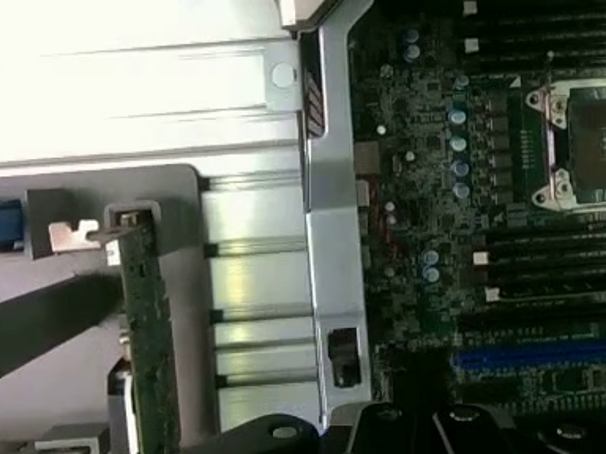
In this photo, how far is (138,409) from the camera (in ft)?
1.015

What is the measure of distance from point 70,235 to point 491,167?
238 mm

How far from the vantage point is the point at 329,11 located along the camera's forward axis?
21.2cm

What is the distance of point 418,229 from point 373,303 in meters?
0.050

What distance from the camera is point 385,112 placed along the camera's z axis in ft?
1.134

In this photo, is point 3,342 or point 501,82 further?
point 501,82

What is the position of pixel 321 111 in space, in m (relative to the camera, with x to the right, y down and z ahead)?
(0.007, -0.041, 0.217)

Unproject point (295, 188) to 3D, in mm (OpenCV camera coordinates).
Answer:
(-3, -23, 375)

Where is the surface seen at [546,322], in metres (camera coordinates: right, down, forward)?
(0.139, 0.055, 0.345)

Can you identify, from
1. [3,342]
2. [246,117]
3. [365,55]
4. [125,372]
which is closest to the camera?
[3,342]

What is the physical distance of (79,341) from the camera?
1.285 feet

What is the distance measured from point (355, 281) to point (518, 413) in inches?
8.06

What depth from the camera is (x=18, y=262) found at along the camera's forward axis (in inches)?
15.39

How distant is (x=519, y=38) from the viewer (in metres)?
0.331

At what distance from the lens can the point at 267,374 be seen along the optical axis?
1.272 ft

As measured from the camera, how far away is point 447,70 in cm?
33.9

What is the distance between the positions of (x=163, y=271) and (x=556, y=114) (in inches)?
9.70

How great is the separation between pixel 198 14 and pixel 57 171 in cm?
12.6

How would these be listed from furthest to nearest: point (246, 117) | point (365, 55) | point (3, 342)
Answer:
point (246, 117) > point (365, 55) > point (3, 342)

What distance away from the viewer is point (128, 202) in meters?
0.344

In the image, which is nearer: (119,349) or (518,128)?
(518,128)

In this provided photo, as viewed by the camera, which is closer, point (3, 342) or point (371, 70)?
point (3, 342)

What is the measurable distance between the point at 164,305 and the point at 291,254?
77 mm
